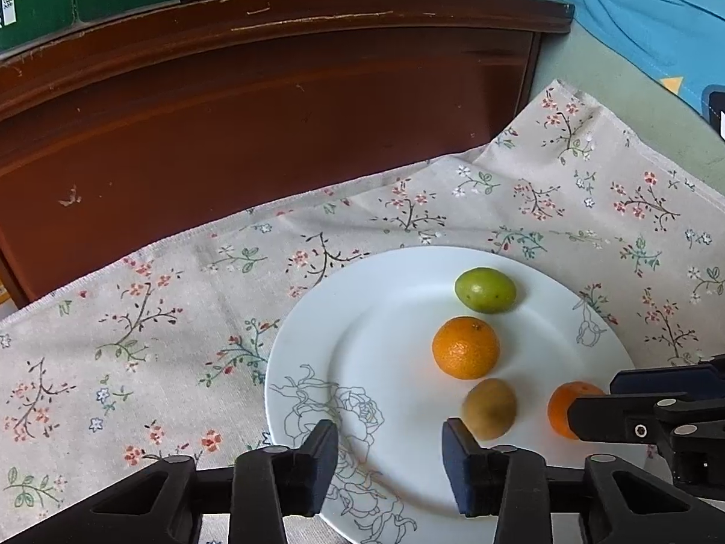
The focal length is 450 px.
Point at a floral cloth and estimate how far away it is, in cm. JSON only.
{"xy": [89, 362], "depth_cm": 22.3}
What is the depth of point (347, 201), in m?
0.338
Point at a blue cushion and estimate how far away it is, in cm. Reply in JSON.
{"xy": [721, 63], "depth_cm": 21.5}
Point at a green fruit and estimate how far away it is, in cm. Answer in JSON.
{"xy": [484, 288], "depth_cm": 25.7}
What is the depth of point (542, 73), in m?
0.362
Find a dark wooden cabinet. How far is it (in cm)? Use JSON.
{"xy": [247, 121], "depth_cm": 25.5}
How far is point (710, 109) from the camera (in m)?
0.238
